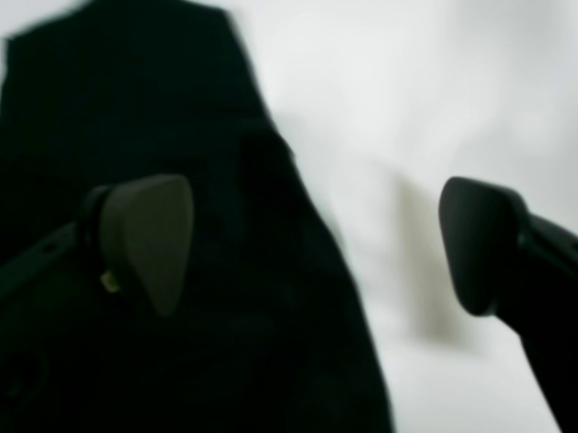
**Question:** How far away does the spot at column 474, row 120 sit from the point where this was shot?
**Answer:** 152 mm

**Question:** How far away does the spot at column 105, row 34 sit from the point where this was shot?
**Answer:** 231 mm

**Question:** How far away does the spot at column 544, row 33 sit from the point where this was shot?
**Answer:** 147 mm

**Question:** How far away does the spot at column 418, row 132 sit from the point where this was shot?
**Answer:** 160 mm

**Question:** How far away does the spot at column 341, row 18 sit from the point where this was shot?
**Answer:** 180 mm

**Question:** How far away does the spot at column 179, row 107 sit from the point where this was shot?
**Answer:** 200 mm

